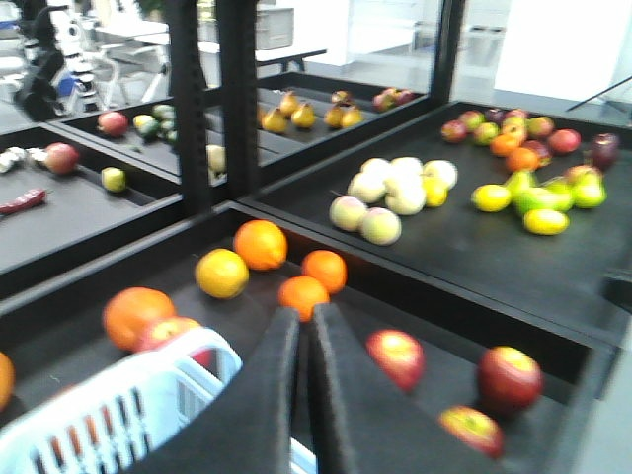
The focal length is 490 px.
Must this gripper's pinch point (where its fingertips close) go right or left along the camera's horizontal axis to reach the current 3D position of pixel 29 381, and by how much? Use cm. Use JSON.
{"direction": "left", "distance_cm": 37.7}

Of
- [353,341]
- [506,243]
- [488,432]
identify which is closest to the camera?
[353,341]

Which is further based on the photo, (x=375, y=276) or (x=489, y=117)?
(x=489, y=117)

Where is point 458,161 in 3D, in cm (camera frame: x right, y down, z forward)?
(43.3, -15.2, 142.4)

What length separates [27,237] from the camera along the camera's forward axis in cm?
99.9

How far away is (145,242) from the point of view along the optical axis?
86.0 cm

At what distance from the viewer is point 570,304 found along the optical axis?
82.8 centimetres

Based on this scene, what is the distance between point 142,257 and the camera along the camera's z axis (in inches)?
33.56

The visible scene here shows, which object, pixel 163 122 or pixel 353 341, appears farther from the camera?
pixel 163 122

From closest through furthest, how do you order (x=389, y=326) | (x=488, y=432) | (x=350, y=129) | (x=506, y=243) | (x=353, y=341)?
(x=353, y=341) < (x=488, y=432) < (x=389, y=326) < (x=506, y=243) < (x=350, y=129)

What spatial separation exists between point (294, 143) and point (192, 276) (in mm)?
644

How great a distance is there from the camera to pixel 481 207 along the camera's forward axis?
112.0 cm

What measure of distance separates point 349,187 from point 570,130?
0.816 meters

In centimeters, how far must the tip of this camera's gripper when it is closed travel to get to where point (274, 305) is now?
70.9

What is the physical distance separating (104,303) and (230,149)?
403mm

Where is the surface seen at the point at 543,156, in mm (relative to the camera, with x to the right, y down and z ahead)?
(646, -158, 1363)

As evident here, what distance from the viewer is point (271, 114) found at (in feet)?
5.260

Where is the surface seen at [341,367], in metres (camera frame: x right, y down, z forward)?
(0.006, 0.027, 0.086)

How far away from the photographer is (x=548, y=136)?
5.109 ft

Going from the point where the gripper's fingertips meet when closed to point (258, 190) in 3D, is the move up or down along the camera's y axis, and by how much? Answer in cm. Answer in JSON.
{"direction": "up", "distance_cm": 8.2}

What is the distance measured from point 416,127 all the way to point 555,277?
2.531 feet

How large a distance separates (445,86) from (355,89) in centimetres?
38.6

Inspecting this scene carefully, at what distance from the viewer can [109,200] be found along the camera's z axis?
115.7 cm

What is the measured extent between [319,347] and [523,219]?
1106mm

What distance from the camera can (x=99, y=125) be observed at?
1.532 metres

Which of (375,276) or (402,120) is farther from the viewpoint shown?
(402,120)

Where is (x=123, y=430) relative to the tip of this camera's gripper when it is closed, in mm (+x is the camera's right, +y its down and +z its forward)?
(-184, 185, 369)
